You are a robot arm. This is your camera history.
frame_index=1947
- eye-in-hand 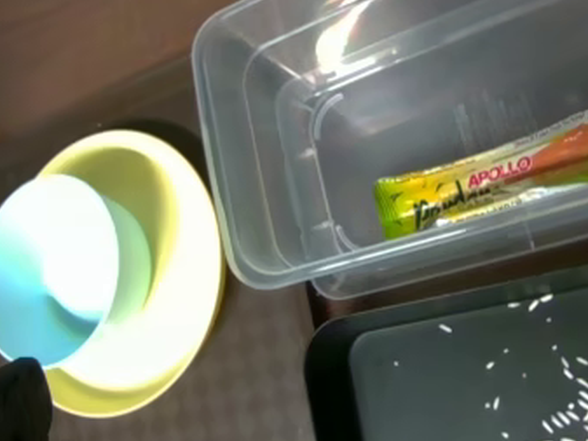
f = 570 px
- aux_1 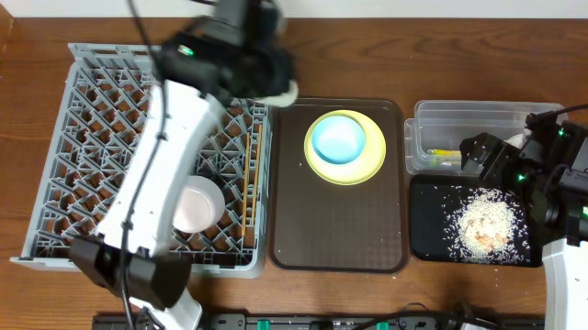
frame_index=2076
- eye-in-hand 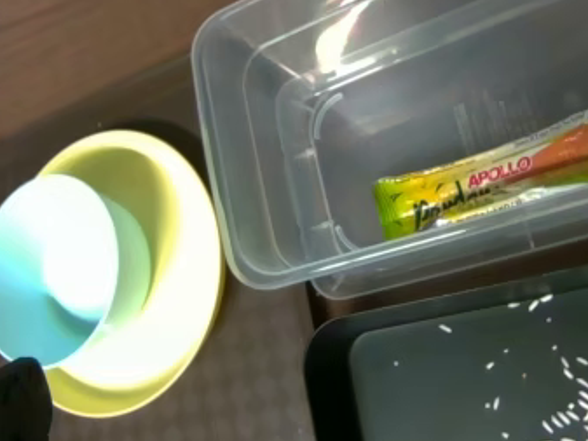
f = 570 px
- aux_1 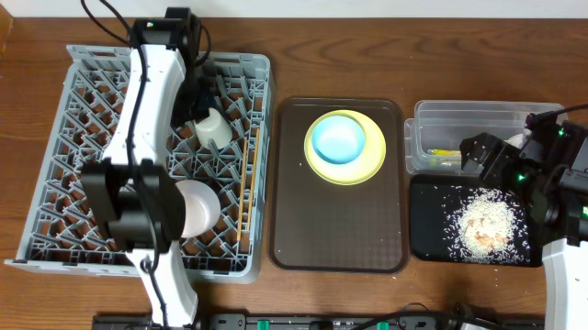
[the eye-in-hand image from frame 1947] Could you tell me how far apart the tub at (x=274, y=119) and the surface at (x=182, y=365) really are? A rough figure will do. 16 centimetres
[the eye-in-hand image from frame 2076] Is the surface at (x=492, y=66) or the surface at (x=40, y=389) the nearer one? the surface at (x=40, y=389)
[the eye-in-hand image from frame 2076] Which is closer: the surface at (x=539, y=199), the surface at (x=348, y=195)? the surface at (x=539, y=199)
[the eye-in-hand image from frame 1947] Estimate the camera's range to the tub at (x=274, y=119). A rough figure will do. 31 centimetres
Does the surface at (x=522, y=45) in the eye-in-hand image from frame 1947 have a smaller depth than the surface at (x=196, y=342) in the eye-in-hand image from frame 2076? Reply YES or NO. YES
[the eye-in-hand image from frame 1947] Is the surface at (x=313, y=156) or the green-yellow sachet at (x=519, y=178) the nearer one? the green-yellow sachet at (x=519, y=178)
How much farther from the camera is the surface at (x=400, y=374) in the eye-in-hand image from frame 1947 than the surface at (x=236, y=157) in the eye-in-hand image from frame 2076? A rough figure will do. 4 centimetres
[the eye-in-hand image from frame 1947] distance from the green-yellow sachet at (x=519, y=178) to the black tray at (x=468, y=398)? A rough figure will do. 11 centimetres
